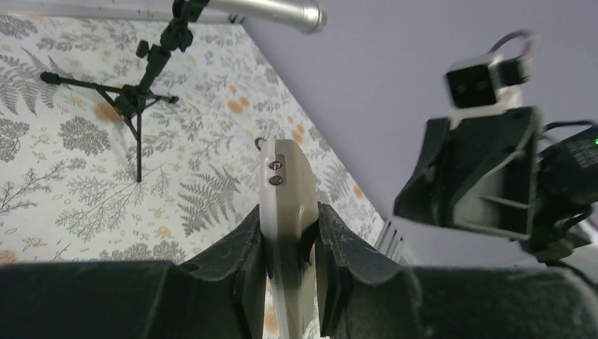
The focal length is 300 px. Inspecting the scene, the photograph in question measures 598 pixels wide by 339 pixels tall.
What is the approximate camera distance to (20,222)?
0.33 m

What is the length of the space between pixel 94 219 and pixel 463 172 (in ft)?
1.38

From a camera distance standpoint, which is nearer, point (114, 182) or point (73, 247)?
point (73, 247)

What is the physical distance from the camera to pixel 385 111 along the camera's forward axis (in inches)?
31.16

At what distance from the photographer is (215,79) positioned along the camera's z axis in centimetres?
67.0

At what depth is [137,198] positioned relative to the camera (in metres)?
0.43

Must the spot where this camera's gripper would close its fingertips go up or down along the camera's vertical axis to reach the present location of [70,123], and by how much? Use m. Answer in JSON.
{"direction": "up", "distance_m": 0.086}

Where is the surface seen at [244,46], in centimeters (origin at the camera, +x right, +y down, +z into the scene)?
(-15.2, -34.3, 82.0)

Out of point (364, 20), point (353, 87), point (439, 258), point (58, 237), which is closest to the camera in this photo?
point (58, 237)

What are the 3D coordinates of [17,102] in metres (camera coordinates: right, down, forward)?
(-0.360, -0.089, 0.381)

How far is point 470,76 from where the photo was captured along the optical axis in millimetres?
270

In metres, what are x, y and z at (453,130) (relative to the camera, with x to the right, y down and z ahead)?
(0.139, -0.038, 0.274)

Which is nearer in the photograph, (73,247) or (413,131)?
(73,247)

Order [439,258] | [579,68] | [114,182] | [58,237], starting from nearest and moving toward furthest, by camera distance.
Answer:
[58,237] < [114,182] < [579,68] < [439,258]

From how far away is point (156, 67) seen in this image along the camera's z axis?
387 mm

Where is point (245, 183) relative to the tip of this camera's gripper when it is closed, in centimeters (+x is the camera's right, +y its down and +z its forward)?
(-10.4, 0.1, 43.1)

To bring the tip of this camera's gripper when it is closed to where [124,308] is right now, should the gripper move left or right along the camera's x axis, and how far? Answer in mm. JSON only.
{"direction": "left", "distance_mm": 16}

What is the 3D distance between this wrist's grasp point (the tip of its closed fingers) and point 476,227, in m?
0.13

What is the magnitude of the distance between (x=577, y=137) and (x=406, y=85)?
19.96 inches

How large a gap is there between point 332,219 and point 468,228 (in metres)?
0.12

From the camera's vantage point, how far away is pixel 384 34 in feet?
2.37

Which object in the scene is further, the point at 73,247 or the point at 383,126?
the point at 383,126

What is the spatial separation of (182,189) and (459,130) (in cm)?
39.8

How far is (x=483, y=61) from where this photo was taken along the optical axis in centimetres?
26.1

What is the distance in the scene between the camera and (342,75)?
80.9 centimetres

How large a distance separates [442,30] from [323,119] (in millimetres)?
365

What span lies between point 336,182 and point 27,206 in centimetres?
61.7
